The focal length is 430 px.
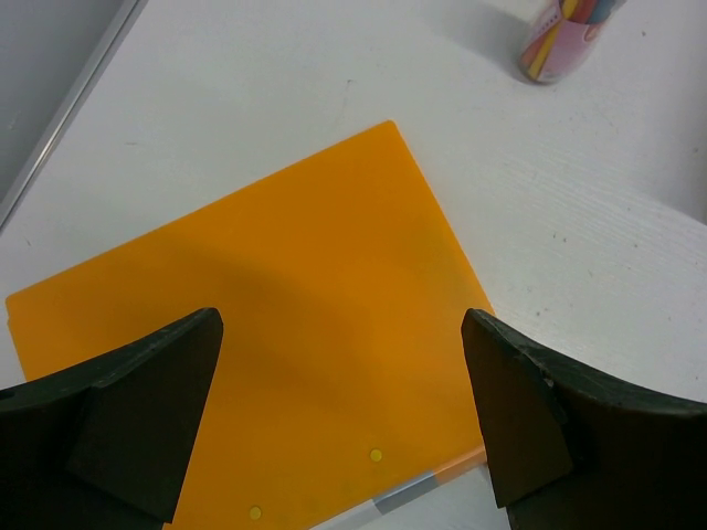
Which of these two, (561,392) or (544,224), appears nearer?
(561,392)

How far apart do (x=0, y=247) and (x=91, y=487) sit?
330 mm

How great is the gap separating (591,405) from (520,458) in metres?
0.037

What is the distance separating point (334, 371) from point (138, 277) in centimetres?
15.5

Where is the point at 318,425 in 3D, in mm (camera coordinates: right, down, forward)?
(-25, 102, 284)

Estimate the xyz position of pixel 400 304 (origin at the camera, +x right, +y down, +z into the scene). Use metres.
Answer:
(0.030, 0.023, 0.295)

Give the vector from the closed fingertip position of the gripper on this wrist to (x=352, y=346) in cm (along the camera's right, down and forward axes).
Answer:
(0.4, 3.4, 14.2)

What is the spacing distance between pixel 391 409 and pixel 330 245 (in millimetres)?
118

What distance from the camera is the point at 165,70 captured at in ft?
1.113

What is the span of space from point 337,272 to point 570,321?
169mm

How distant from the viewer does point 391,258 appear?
0.301 m

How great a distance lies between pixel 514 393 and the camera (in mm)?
101

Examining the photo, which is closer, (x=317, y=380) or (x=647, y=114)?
(x=317, y=380)

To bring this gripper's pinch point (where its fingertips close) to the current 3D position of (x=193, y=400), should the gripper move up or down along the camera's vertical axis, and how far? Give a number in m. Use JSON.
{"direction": "down", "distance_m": 0.022}

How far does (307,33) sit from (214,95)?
3.49 inches

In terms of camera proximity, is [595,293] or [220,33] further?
[220,33]

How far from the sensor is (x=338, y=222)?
307 millimetres

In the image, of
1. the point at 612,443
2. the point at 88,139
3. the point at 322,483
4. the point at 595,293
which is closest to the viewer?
the point at 612,443

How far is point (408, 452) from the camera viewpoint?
0.910 feet

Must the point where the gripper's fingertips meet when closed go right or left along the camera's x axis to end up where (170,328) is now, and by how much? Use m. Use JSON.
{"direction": "left", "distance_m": 0.047}

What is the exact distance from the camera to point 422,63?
1.102 feet

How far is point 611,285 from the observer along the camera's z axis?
30.8 centimetres

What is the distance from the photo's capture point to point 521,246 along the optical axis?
313 mm

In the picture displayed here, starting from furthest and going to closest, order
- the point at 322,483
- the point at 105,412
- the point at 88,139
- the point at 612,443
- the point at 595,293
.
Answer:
the point at 88,139 > the point at 595,293 > the point at 322,483 > the point at 105,412 > the point at 612,443

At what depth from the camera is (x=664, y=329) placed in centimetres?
30.3

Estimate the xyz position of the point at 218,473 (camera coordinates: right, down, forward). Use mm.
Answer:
(-91, 133, 282)

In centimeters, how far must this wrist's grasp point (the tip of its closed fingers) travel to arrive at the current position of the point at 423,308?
15.3
